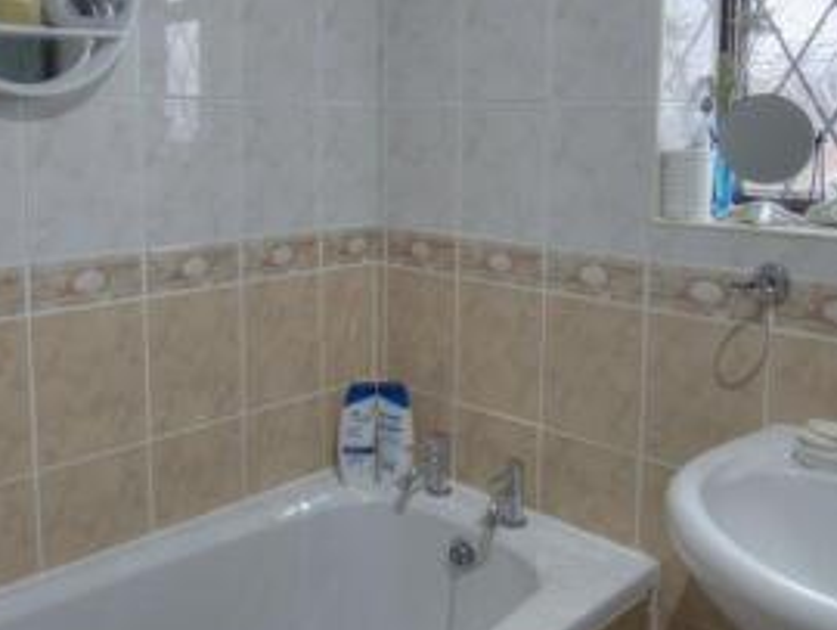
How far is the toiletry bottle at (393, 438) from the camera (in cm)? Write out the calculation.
Edges: (395, 381), (395, 481)
True size ≈ 20.9 cm
Apparent size = 481 - 381 = 100 px
Focal length ≈ 850 px
Distance from the camera = focal length × true size / apparent size = 850 × 20.9 / 100 = 177.7 cm
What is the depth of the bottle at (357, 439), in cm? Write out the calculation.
Edges: (359, 383), (354, 483)
True size ≈ 21.1 cm
Apparent size = √((359 - 354)² + (483 - 383)²) = 100 px
Distance from the camera = focal length × true size / apparent size = 850 × 21.1 / 100 = 179.3 cm
